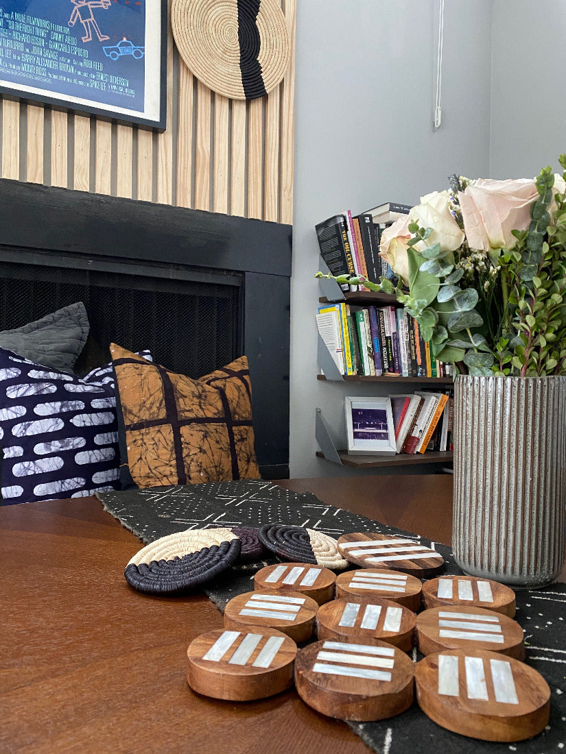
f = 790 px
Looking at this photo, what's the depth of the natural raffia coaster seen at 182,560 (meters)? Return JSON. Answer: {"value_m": 0.726}
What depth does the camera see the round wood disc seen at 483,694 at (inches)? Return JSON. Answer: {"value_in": 22.6}
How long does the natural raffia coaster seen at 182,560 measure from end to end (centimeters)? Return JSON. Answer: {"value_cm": 10.9}
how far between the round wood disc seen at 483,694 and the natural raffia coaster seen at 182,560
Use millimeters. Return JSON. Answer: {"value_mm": 290}
